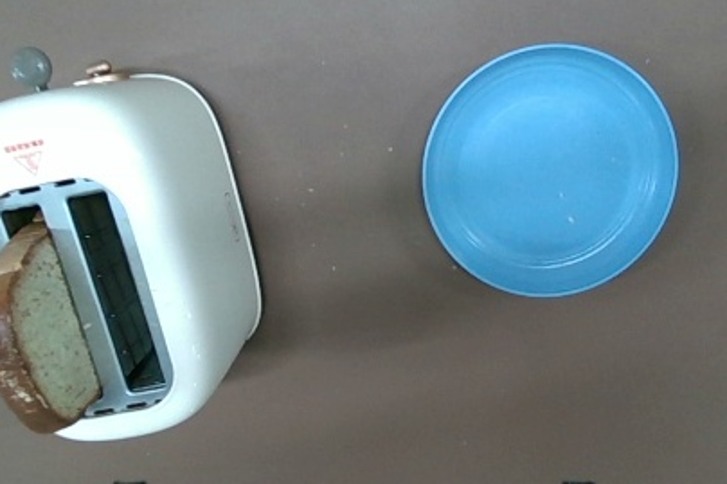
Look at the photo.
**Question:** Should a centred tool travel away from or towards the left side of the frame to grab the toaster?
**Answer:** towards

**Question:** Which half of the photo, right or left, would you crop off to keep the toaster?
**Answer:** right

